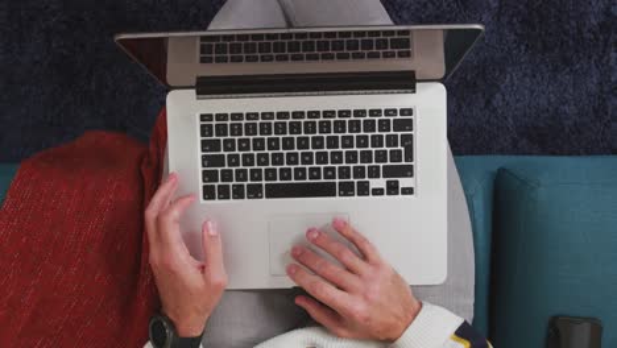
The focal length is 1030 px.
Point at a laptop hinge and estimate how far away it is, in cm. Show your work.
Location: (306, 83)
Endpoints: (195, 88), (414, 81)
Span in the image = √((414 − 195)² + (88 − 81)²) = 219 px
True span ≈ 27.8 cm
Distance from the camera = focal length × true span ÷ span in the image = 1030 × 27.8 ÷ 219 = 130.7 cm
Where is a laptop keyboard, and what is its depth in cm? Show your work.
Location: (306, 154)
Endpoints: (203, 157), (411, 152)
Span in the image = √((411 − 203)² + (157 − 152)²) = 208 px
True span ≈ 26.8 cm
Distance from the camera = focal length × true span ÷ span in the image = 1030 × 26.8 ÷ 208 = 132.7 cm
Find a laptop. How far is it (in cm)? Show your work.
Location: (311, 139)
Endpoints: (169, 115), (446, 160)
Span in the image = √((446 − 169)² + (160 − 115)²) = 281 px
True span ≈ 35.9 cm
Distance from the camera = focal length × true span ÷ span in the image = 1030 × 35.9 ÷ 281 = 131.6 cm
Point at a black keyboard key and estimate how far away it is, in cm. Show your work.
Location: (301, 190)
Endpoints: (265, 190), (335, 189)
Span in the image = √((335 − 265)² + (190 − 189)²) = 70 px
True span ≈ 9.0 cm
Distance from the camera = focal length × true span ÷ span in the image = 1030 × 9.0 ÷ 70 = 132.4 cm
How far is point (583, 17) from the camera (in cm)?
171.2
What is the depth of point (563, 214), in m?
1.402
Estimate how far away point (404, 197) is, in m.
1.320
